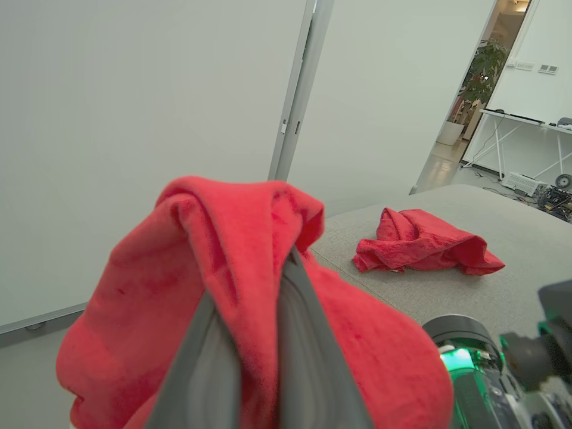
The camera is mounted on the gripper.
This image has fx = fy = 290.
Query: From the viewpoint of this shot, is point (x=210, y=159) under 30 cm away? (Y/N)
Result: N.
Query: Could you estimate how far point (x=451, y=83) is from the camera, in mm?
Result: Its depth is about 1281 mm.
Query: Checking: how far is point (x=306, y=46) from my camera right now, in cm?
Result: Around 70 cm.
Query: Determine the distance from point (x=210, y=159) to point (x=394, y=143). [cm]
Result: I'd say 82 cm.
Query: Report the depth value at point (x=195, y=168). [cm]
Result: The camera is 62 cm from point (x=195, y=168).
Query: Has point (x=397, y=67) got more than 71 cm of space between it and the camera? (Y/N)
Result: Y.
